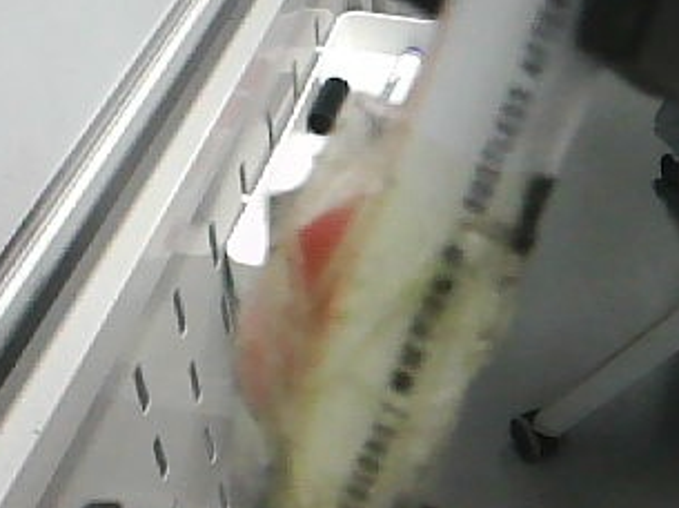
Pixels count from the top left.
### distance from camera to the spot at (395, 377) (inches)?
Roughly 4 inches.

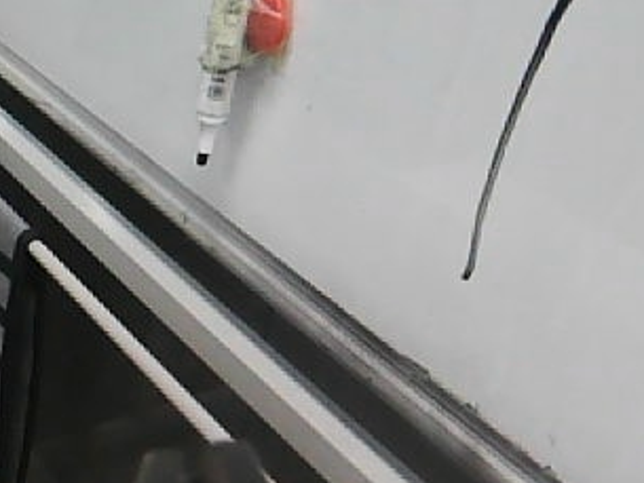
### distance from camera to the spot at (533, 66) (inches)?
Roughly 13 inches.

